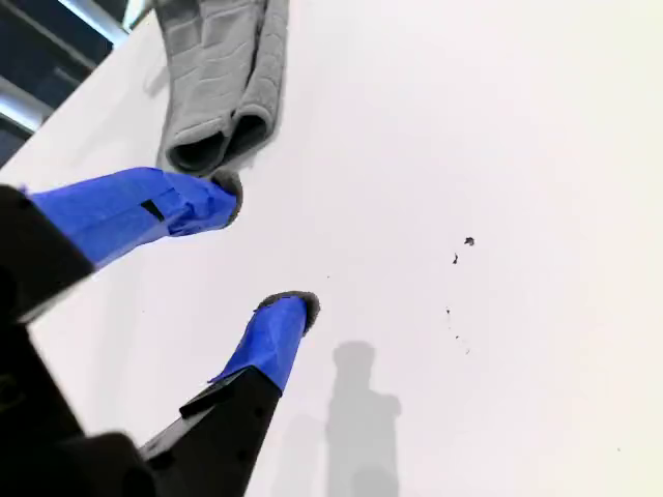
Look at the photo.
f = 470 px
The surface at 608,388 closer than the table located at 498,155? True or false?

True.

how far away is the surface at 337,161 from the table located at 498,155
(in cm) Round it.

Approx. 6 centimetres.

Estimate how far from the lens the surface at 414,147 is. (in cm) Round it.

Approx. 17 centimetres.

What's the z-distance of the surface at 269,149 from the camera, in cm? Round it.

Approx. 21 centimetres.

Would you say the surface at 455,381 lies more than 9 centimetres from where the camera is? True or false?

True.

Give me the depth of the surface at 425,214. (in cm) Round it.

Approx. 16 centimetres.

